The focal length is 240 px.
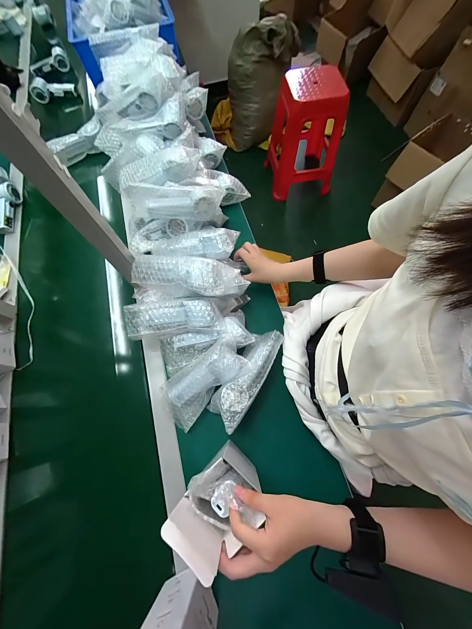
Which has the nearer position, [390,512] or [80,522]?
[390,512]

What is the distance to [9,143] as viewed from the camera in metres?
0.279

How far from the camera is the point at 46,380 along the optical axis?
0.668 m

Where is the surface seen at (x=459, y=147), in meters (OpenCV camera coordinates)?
(1.162, -0.866, 1.246)

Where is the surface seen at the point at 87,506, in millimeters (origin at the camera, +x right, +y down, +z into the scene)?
(-415, 537, 670)

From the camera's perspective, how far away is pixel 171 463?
0.486 meters

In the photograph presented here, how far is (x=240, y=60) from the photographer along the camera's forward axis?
4.718 ft

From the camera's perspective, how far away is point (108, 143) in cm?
72.2

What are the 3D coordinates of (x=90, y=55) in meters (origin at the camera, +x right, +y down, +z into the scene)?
(-0.466, -0.828, 0.765)

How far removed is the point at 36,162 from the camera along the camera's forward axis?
11.93 inches

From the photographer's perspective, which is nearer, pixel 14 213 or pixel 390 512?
pixel 390 512

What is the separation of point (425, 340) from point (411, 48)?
211.9cm

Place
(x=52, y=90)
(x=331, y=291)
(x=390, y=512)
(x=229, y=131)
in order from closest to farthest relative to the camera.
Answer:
(x=390, y=512) < (x=331, y=291) < (x=52, y=90) < (x=229, y=131)

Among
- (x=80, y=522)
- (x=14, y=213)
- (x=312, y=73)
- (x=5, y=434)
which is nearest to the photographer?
(x=5, y=434)

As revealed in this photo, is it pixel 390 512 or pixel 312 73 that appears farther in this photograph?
pixel 312 73

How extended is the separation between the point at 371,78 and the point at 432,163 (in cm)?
79.6

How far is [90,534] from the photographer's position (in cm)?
63.8

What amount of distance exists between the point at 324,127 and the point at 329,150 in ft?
1.036

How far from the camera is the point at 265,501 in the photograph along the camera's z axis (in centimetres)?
29.1

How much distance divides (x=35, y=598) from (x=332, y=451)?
695 millimetres

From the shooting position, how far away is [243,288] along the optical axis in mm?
514

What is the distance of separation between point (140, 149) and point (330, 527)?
84.6 cm

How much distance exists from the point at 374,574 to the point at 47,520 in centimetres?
74.5
